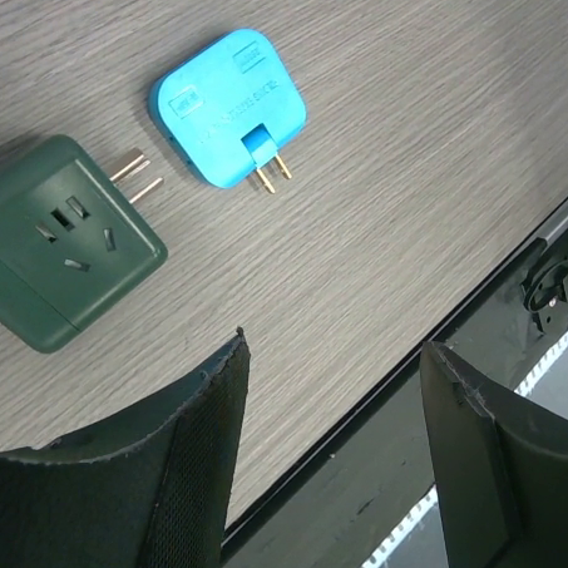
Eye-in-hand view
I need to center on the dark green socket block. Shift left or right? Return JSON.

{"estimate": "left"}

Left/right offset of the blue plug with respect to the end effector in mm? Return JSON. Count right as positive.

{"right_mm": -52}

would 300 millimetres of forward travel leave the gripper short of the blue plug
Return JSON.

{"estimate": false}

